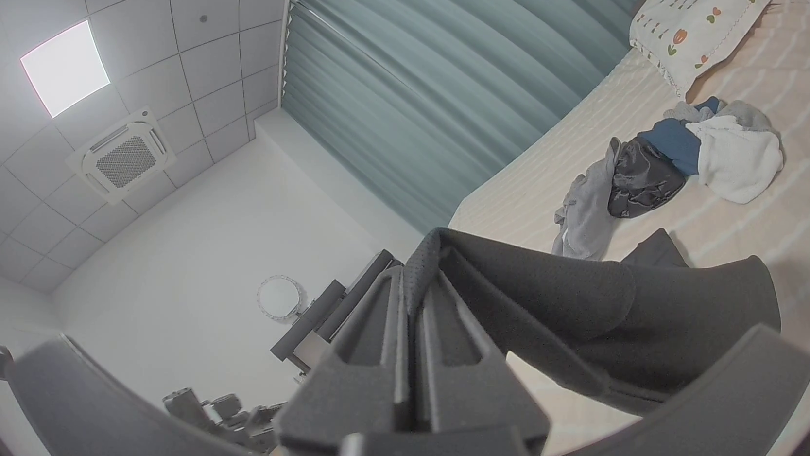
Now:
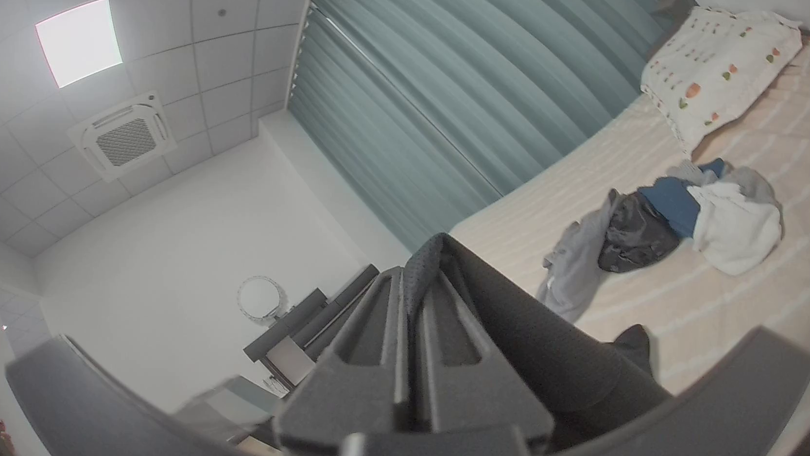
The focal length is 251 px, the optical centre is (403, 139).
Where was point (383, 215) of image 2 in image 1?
[389, 199]
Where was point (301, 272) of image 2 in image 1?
[317, 266]
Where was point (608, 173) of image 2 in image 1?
[607, 127]
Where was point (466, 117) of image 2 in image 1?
[460, 92]
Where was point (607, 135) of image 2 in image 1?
[601, 92]
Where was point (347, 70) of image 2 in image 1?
[336, 59]
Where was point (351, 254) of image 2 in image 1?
[364, 242]
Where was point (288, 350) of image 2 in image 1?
[314, 344]
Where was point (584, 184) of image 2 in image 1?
[585, 141]
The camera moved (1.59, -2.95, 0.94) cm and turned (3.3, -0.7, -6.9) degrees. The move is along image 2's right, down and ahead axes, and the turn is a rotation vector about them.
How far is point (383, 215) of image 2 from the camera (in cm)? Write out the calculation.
Match in image 1: (389, 199)
Lens distortion: small
With the camera's turn undone = (389, 199) rotated by (-3.3, 0.7, 6.9) degrees = (384, 212)
Parallax in y = 212 - 215 = -3 px, too small to triangulate
Depth ≈ 302.1 cm
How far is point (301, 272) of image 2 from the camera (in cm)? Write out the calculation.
Match in image 1: (317, 266)
Lens distortion: too large to triangulate
Depth ≈ 262.6 cm
